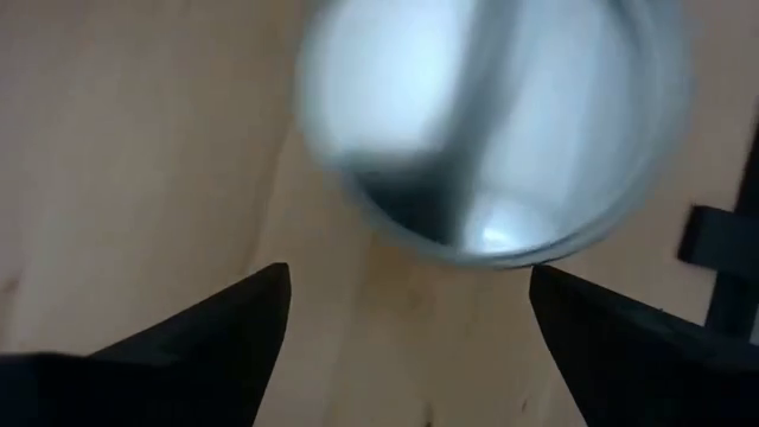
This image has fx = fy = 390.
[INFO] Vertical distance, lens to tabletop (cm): 16.6
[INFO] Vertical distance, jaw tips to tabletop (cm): 5.7
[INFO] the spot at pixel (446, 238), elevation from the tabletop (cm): 9.2
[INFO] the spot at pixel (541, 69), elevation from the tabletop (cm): 9.4
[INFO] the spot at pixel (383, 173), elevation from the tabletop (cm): 9.3
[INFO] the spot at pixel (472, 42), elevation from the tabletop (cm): 9.4
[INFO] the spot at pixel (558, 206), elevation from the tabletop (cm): 9.4
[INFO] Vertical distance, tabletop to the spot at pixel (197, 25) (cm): 0.0
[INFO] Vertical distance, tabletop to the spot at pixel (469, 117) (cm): 9.4
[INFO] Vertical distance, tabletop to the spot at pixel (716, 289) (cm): 0.0
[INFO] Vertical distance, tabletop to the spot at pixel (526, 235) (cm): 9.3
